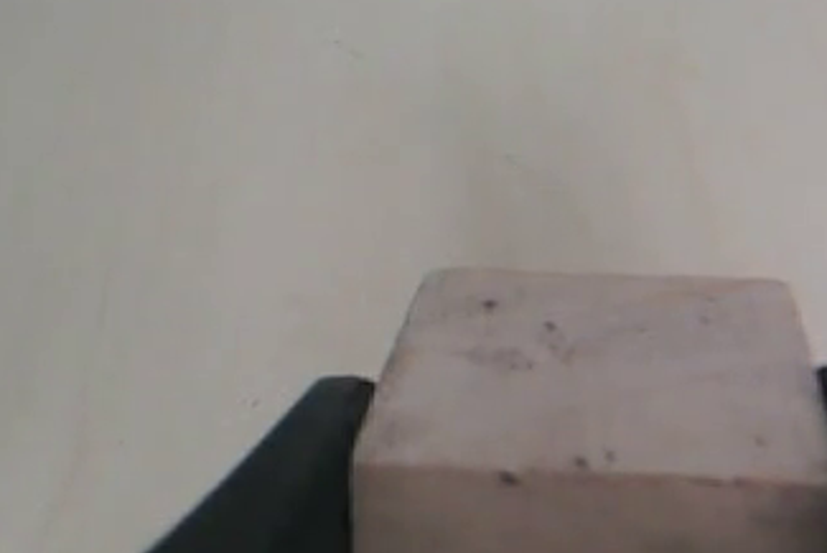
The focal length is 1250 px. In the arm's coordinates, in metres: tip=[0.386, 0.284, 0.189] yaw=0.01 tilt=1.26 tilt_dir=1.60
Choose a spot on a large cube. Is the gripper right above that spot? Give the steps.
Large cube: at (596, 490)
Where the gripper would land: (594, 468)
Gap right in the image ≈ 0.001 m
Gap up in the image ≈ -0.014 m
Image right, in the arm's axes = (cos(yaw), sin(yaw)) = (cos(0.01), sin(0.01)) = (1.000, 0.010)
Image up, in the arm's axes = (-sin(yaw), cos(yaw)) = (-0.010, 1.000)
Move = gap right × image right + gap up × image up = 0.001 × (1.000, 0.010) + (-0.014) × (-0.010, 1.000) = (0.001, -0.014) m
Target = tip + move = (0.386, 0.284) + (0.001, -0.014) = (0.387, 0.270) m
Length of the move = √(0.001² + (-0.014)²) = 0.014 m
Lined up (within 0.02 m)? 0.014 < 0.02, so yes
